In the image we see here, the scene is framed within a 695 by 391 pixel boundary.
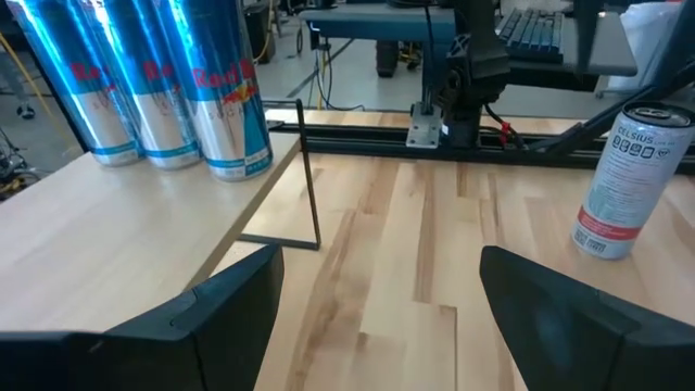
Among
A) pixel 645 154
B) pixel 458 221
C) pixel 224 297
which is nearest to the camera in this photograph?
pixel 224 297

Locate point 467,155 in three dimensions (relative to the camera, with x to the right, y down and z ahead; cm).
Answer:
(17.9, -6.6, 53.7)

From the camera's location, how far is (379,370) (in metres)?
0.291

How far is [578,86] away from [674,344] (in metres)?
0.830

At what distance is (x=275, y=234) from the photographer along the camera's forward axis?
43.8 cm

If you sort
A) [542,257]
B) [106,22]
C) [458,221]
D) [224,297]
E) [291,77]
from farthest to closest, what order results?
[291,77] → [458,221] → [542,257] → [106,22] → [224,297]

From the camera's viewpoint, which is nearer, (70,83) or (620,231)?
(70,83)

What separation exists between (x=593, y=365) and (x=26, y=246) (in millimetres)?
298

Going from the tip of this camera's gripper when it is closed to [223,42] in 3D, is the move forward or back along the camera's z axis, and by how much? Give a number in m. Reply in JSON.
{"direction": "forward", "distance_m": 0.109}

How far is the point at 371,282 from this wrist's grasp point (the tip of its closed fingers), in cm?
26.6

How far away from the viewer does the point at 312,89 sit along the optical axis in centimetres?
324.9

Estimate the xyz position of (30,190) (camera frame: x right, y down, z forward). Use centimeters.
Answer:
(-25.4, -0.7, 27.7)

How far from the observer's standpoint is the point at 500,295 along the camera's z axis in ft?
0.311

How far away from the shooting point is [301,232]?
43.7cm

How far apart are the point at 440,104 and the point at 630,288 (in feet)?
1.044

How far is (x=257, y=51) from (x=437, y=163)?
12.783 ft

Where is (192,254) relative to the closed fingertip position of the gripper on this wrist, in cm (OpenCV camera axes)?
(-10.4, 1.4, 9.9)

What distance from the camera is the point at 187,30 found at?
21.2cm

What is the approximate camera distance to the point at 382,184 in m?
0.509

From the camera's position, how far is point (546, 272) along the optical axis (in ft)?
0.275

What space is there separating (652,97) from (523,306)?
1.660ft

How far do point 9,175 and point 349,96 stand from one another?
2.467 m

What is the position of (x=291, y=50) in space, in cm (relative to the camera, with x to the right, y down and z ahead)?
(-71.6, -180.3, 425.8)

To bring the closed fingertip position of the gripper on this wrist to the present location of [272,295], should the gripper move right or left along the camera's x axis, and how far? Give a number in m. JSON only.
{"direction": "left", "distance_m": 0.031}

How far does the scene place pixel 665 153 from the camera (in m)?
0.291

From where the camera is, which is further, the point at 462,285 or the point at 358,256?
the point at 358,256

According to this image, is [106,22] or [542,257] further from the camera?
[542,257]
